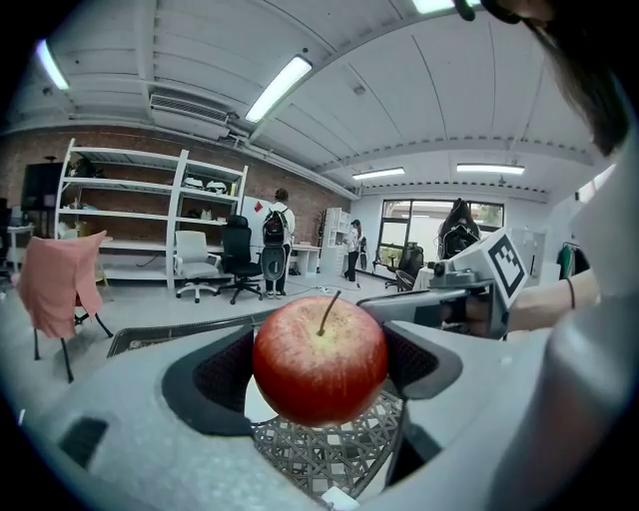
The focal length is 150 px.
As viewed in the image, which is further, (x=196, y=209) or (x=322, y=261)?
(x=322, y=261)

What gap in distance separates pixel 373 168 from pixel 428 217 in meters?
2.290

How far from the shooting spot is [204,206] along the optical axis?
7.580 ft

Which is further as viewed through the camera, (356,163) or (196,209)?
(356,163)

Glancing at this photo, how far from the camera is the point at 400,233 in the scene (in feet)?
15.012

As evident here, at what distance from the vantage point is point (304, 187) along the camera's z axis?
12.840 feet

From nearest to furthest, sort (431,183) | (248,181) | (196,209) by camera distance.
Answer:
1. (196,209)
2. (248,181)
3. (431,183)

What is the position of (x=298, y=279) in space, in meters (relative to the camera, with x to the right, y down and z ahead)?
(-0.496, 0.607, 3.320)

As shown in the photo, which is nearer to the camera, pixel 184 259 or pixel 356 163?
pixel 184 259

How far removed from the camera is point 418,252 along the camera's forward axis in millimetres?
3343

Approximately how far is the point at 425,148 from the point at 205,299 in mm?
4195

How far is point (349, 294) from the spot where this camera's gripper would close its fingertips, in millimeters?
2928

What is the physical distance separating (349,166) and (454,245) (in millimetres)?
2927

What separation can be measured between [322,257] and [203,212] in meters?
3.398

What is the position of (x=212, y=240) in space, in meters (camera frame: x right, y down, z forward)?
(-2.045, -0.244, 2.499)

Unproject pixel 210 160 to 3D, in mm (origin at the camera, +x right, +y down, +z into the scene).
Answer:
(-2088, -1765, 2220)

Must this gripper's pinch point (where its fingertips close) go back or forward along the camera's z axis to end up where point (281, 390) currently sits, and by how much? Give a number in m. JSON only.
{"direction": "back", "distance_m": 0.035}

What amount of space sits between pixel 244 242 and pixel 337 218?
2.953m

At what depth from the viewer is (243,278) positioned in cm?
206.6

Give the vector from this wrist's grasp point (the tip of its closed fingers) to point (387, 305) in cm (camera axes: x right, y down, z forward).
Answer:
(5.2, -0.7, 1.2)

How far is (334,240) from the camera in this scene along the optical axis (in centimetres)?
471.4

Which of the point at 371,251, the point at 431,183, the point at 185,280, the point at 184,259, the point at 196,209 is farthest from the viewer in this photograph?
the point at 371,251

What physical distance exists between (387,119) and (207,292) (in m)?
3.765

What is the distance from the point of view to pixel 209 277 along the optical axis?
2079 millimetres

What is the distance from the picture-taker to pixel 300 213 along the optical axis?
3.945 m

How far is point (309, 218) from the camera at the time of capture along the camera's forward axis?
420.5cm

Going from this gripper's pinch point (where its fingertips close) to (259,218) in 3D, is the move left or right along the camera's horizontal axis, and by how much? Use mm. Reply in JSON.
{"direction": "left", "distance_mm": 1093}
